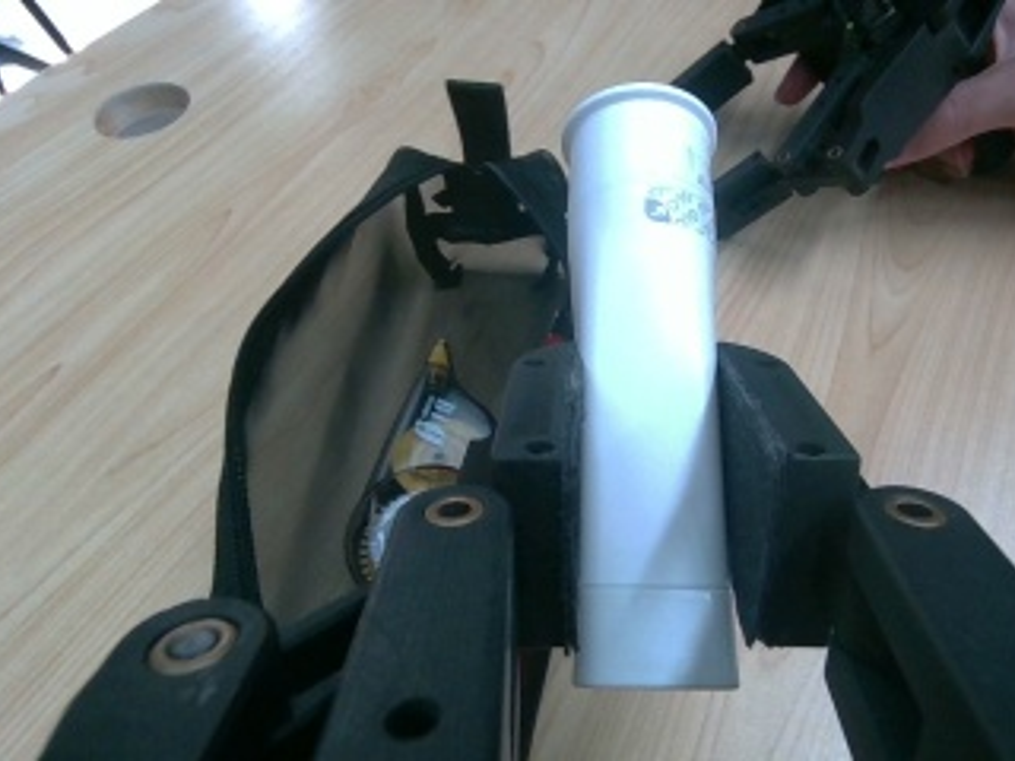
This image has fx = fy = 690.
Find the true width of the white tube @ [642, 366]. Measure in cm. About 1.9 cm.
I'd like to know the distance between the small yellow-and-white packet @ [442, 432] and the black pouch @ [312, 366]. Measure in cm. About 4.9 cm.
